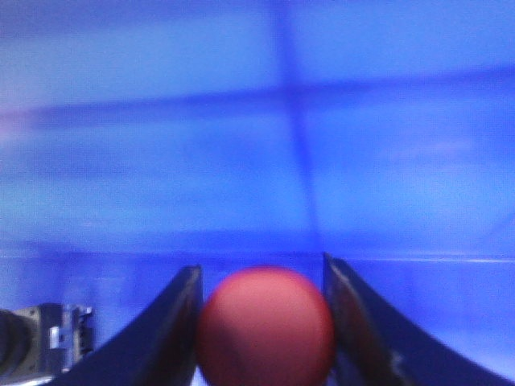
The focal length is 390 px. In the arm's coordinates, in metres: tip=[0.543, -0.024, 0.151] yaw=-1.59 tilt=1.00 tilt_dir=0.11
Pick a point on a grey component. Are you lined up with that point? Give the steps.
Grey component: at (39, 337)
Where the gripper would land if lowered vertically: (263, 291)
Error right in the image ≈ -0.089 m
Error up in the image ≈ 0.000 m
Image right, in the arm's axes = (cos(yaw), sin(yaw)) = (cos(-1.59), sin(-1.59)) = (-0.019, -1.000)
Image up, in the arm's axes = (-sin(yaw), cos(yaw)) = (1.000, -0.019)
Move = error right × image right + error up × image up = -0.089 × (-0.019, -1.000) + 0.000 × (1.000, -0.019) = (0.002, 0.089) m
New position = tip + move = (0.543, -0.024) + (0.002, 0.089) = (0.545, 0.065) m
Length of the move = √(0.002² + 0.089²) = 0.089 m
Lined up (within 0.02 m)? 0.089 ≥ 0.02, so no
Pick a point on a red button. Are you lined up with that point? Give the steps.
Red button: at (266, 326)
Where the gripper would land if lowered vertically: (263, 291)
Error right in the image ≈ 0.003 m
Error up in the image ≈ -0.015 m
Image right, in the arm's axes = (cos(yaw), sin(yaw)) = (cos(-1.59), sin(-1.59)) = (-0.019, -1.000)
Image up, in the arm's axes = (-sin(yaw), cos(yaw)) = (1.000, -0.019)
Move = error right × image right + error up × image up = 0.003 × (-0.019, -1.000) + (-0.015) × (1.000, -0.019) = (-0.015, -0.003) m
New position = tip + move = (0.543, -0.024) + (-0.015, -0.003) = (0.528, -0.027) m
Length of the move = √((-0.015)² + (-0.003)²) = 0.015 m
Lined up (within 0.02 m)? 0.015 < 0.02, so yes
